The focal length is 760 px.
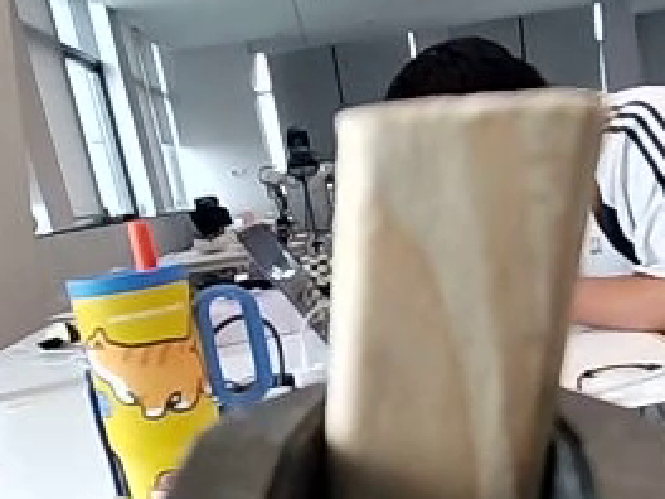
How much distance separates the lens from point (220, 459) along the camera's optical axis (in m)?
0.07

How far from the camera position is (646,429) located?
0.240 ft

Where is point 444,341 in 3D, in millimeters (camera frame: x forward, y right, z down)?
(74, 11, 9)

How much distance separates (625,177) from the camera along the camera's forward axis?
40.40 inches

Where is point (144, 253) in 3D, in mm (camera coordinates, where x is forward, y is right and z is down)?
(591, -137, 5)

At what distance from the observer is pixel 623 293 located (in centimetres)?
96.4

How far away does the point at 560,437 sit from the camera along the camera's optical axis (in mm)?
74

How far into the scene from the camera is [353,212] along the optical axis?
7.6cm

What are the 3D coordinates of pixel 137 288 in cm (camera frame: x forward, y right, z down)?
(56.7, -13.8, 3.0)

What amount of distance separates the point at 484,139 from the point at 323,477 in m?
0.04

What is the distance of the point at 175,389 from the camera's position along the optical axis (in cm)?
57.7

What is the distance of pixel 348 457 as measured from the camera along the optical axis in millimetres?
77

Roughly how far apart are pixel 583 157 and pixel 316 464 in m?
0.04

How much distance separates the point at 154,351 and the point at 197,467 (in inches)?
20.25

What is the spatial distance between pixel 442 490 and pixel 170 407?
0.53 metres

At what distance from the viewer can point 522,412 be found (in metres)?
0.07
